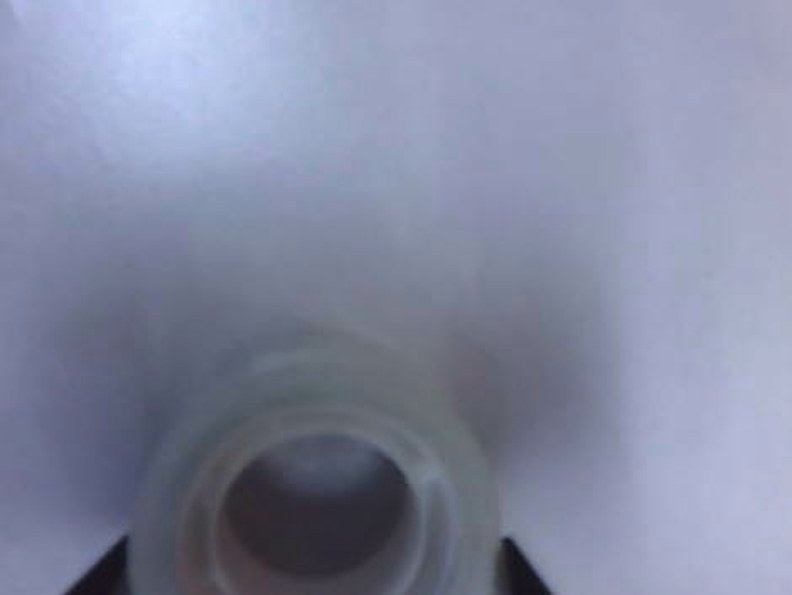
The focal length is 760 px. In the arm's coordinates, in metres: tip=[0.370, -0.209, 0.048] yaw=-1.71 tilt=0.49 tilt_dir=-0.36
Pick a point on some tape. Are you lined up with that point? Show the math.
Tape: pixel (315, 511)
Where the gripper would land: (314, 510)
Error right in the image ≈ 0.000 m
Error up in the image ≈ 0.000 m
Image right, in the arm's axes = (cos(yaw), sin(yaw)) = (cos(-1.71), sin(-1.71)) = (-0.139, -0.990)
Image up, in the arm's axes = (-sin(yaw), cos(yaw)) = (0.990, -0.139)
Move = error right × image right + error up × image up = 0.000 × (-0.139, -0.990) + 0.000 × (0.990, -0.139) = (0.000, 0.000) m
Target = tip + move = (0.370, -0.209) + (0.000, 0.000) = (0.370, -0.209) m
Distance to move = √(0.000² + 0.000²) = 0.000 m
Lined up (within 0.02 m)? 0.000 < 0.02, so yes
